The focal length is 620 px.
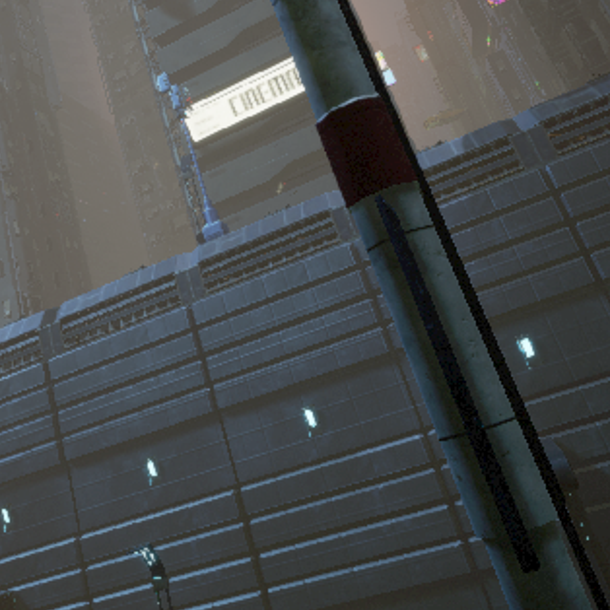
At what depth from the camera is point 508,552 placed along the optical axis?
20.4ft

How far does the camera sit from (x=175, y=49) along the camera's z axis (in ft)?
117

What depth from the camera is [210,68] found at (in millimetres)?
36393

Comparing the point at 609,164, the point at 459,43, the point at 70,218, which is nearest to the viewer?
the point at 609,164

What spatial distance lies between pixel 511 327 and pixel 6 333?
726 inches

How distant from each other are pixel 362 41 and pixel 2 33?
55066 millimetres

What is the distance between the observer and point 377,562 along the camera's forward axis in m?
19.1

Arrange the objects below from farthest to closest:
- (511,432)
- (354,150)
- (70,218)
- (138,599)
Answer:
(70,218) → (138,599) → (354,150) → (511,432)

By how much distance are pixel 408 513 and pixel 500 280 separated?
23.2 ft

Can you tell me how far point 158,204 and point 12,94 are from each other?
20.2 m

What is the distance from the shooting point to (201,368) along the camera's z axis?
20905mm

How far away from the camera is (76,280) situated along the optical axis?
47.9 metres

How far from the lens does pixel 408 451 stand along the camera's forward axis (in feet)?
62.3

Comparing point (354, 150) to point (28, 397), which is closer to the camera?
point (354, 150)

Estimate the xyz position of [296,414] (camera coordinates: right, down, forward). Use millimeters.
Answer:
(-388, 3215, 20156)

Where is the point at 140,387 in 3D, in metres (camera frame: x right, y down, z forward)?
(-5.67, 2.65, 21.40)

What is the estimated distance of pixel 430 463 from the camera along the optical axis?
18869mm

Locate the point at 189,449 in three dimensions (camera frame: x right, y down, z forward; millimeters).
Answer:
(-3878, 4521, 20986)

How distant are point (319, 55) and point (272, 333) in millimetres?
14114

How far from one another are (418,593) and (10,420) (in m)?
14.7

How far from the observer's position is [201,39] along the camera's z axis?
116 feet

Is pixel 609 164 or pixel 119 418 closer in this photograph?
pixel 609 164

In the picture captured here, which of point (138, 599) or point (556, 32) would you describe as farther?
point (556, 32)
